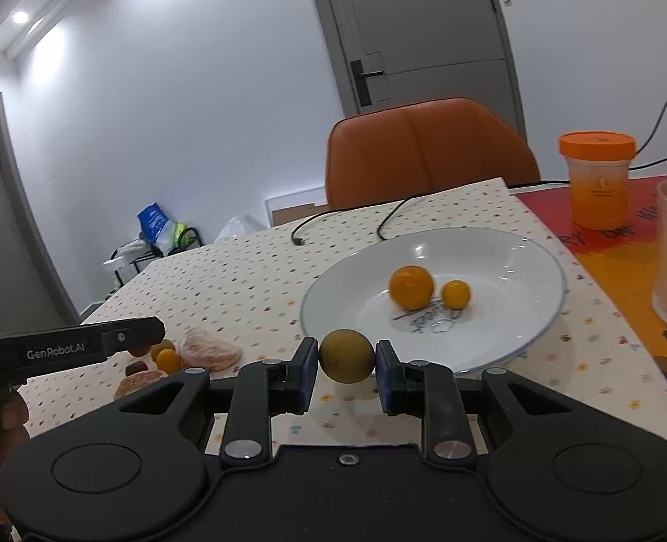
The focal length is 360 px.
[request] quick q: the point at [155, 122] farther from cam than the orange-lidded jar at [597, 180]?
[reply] Yes
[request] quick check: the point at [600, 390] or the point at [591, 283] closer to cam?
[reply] The point at [600, 390]
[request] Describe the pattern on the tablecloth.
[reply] Small scattered multicoloured spots
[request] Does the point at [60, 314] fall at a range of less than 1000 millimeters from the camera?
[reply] No
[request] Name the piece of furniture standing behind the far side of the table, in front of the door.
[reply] It is a brownish-orange chair.
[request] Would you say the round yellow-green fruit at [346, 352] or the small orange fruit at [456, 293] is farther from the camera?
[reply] The small orange fruit
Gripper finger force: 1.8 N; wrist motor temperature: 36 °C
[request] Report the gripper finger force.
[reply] The gripper finger force is 1.8 N.
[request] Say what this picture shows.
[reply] A black gripper holds a small round brownish-yellow fruit over a table with a white dish containing two orange fruits, with more fruit pieces to the left and a chair and door behind.
